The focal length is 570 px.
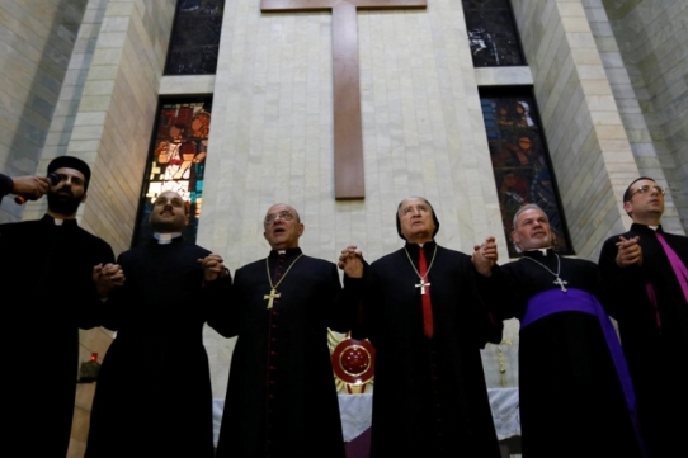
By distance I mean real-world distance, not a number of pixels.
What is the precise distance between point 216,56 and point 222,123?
234 cm

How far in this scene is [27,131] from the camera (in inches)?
284

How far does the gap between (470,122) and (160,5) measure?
4.91 m

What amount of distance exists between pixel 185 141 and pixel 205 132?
0.94ft

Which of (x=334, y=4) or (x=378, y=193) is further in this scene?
(x=334, y=4)

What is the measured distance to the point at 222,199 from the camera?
21.0 ft

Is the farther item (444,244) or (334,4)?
(334,4)

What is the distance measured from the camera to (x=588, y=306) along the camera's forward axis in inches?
106

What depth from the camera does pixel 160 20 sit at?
858 centimetres

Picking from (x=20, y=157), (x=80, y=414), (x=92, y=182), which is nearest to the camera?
(x=80, y=414)

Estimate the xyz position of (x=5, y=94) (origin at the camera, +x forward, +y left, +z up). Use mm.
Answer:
(7097, 4044, 1604)

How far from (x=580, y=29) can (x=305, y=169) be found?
12.7 feet

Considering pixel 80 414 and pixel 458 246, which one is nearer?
pixel 80 414

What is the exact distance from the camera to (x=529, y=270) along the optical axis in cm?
288

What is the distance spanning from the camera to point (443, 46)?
25.1 feet

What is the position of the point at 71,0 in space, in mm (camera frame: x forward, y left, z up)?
(8798, 4022, 3376)

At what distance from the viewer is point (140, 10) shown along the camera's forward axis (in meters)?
7.72

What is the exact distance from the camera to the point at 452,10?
8.07 meters

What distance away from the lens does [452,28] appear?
25.8ft

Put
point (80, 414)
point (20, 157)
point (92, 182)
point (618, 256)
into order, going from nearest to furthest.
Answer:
point (618, 256), point (80, 414), point (92, 182), point (20, 157)

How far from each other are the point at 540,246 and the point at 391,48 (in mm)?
5308

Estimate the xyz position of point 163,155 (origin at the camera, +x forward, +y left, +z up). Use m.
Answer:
(7.84, 2.42, 0.98)

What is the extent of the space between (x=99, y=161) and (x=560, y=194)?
5.45 metres
